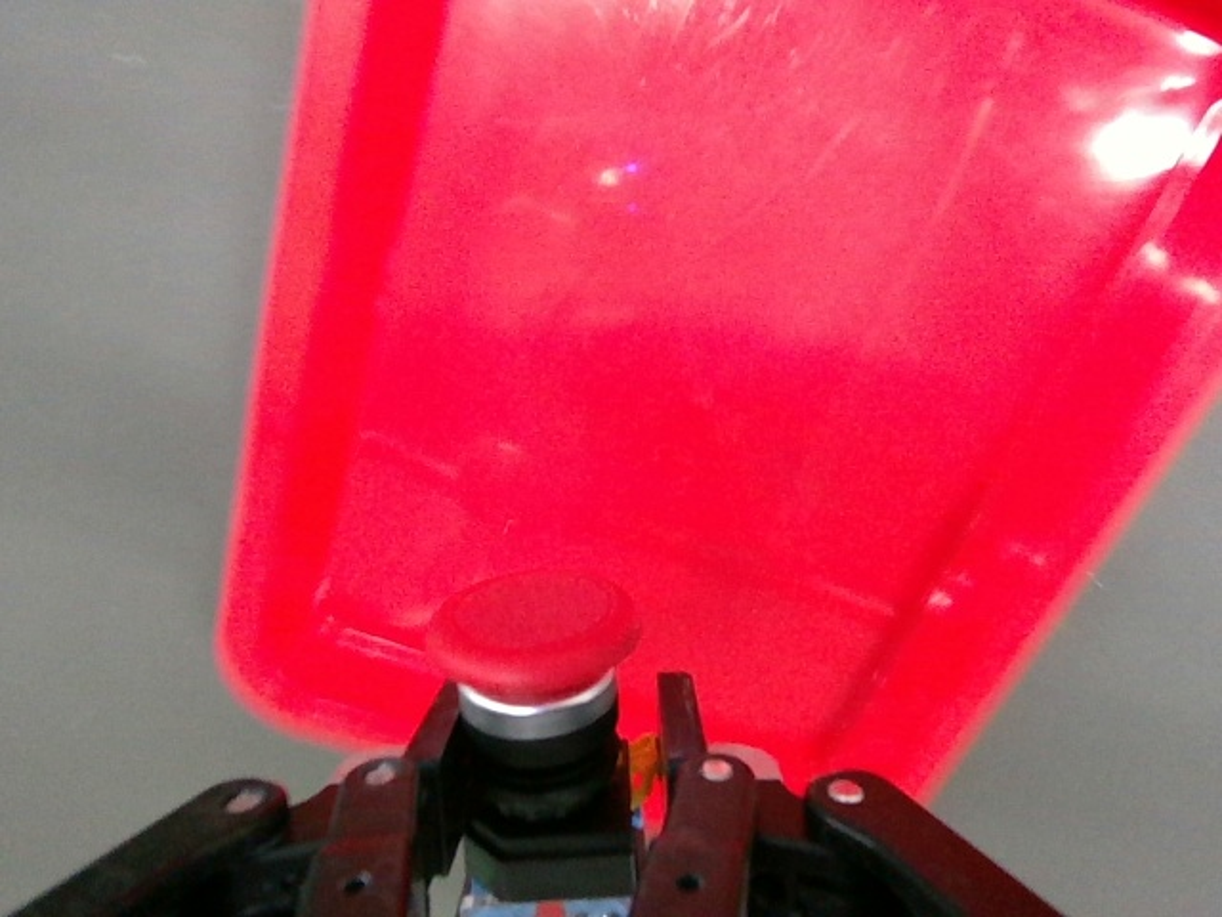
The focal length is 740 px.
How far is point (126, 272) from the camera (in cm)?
24.0
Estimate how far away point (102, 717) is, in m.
0.32
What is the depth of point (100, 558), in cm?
28.4
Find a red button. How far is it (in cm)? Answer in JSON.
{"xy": [535, 642], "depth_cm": 12.2}
